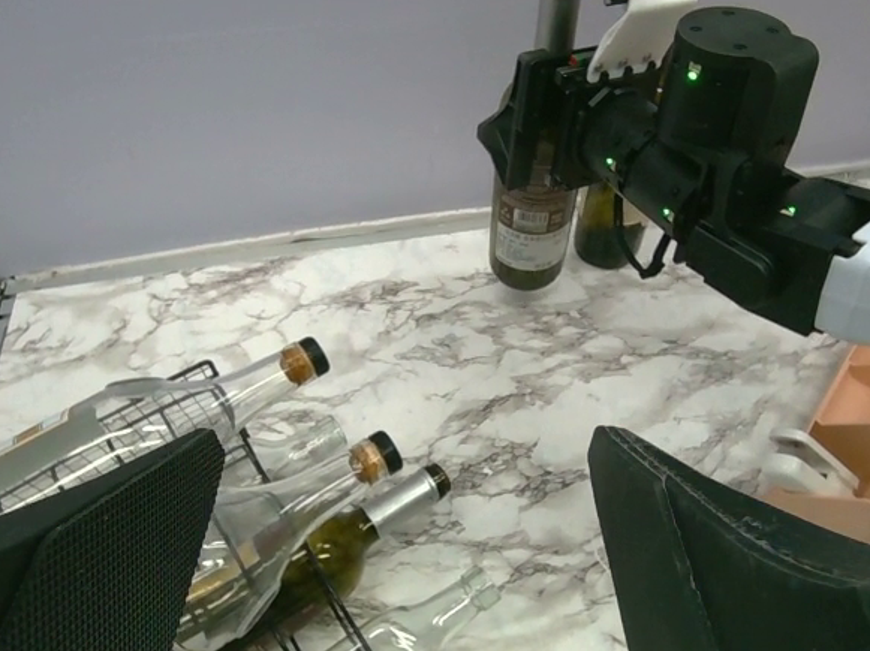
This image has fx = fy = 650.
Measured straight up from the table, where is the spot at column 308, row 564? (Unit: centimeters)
7.0 centimeters
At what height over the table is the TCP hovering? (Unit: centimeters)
39.1 centimeters
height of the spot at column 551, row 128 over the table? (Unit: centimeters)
25.0 centimeters
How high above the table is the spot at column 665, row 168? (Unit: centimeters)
28.0 centimeters
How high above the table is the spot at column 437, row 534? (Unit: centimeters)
0.0 centimeters
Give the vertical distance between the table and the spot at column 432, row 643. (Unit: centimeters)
1.6 centimeters
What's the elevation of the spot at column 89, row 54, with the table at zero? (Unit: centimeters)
22.8 centimeters
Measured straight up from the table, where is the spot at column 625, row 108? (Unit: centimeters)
27.8 centimeters
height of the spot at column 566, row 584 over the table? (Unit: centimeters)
0.0 centimeters
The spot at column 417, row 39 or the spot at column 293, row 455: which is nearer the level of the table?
the spot at column 293, row 455
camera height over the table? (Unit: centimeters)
52.2 centimeters
